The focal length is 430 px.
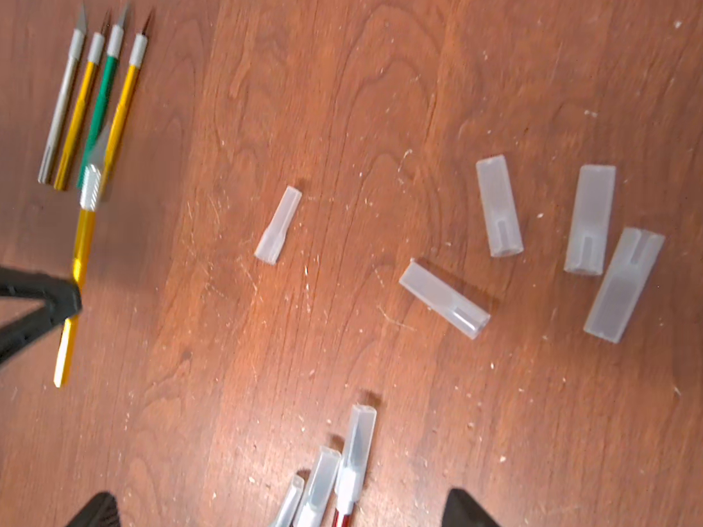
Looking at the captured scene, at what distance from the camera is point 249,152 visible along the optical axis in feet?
0.82

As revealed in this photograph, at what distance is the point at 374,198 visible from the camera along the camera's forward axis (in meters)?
0.22

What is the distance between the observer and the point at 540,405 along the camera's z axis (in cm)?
19.3

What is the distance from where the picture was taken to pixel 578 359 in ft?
0.63

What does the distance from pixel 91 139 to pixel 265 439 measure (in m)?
0.23

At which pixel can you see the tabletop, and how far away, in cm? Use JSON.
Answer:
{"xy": [353, 61], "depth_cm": 23.5}

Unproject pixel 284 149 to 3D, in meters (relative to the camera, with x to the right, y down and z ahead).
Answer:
(-0.040, -0.061, 0.244)

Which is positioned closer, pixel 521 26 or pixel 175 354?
pixel 521 26

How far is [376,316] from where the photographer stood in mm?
219

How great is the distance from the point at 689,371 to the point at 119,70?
0.35 meters

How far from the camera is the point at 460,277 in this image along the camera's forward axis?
20.8 cm

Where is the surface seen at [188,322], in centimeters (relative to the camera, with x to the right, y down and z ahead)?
(-10.2, 3.4, 25.5)

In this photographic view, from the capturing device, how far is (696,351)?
0.591 ft

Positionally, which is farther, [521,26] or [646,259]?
[521,26]

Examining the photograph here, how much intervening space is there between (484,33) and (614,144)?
7.3 centimetres

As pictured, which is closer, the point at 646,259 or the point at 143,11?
the point at 646,259

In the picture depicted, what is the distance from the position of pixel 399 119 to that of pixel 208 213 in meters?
0.12

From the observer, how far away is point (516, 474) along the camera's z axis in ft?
0.64
